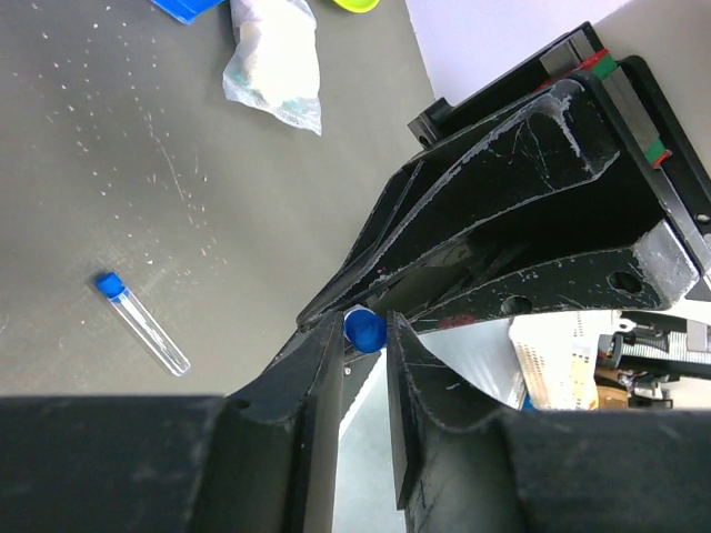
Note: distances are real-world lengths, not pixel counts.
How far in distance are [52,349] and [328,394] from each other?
0.240 m

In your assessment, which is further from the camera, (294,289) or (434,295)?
(294,289)

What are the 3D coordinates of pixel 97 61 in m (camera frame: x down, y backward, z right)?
(-0.126, -0.263, -0.162)

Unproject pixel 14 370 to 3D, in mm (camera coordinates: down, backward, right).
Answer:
(56, -233, -188)

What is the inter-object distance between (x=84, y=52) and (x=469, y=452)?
31.6cm

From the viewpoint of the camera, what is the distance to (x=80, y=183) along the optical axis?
0.257 metres

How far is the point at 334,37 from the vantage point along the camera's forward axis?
1.433 feet

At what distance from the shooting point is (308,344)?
11.0 centimetres

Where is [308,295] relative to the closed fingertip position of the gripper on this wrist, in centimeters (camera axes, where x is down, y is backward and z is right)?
(0.8, -26.3, -5.1)

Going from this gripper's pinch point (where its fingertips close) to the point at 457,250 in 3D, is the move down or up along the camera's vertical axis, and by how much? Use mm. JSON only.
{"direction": "up", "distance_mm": 25}

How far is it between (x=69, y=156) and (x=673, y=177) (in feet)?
0.955

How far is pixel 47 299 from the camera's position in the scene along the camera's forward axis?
0.244 metres

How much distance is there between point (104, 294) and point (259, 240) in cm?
12.9

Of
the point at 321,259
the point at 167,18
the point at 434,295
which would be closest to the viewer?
the point at 434,295

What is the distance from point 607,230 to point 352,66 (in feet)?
1.348

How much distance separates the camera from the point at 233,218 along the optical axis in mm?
344

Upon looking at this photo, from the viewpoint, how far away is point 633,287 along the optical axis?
0.107m

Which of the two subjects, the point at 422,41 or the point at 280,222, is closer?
the point at 280,222

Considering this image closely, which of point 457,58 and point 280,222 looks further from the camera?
point 457,58

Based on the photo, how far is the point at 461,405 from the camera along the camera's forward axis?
7.2 cm

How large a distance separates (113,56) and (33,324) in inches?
6.71

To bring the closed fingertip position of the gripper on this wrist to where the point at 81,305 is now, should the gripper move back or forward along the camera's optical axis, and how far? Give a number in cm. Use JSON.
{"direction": "forward", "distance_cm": 10.9}

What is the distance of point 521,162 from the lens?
103mm

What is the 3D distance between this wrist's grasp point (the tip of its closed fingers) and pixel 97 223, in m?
0.205

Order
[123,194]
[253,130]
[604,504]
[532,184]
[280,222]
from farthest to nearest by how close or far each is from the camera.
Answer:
[280,222] > [253,130] > [123,194] > [532,184] > [604,504]

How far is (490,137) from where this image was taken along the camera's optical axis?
0.105m

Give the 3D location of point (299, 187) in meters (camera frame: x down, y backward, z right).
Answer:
(-0.074, -0.401, -0.057)
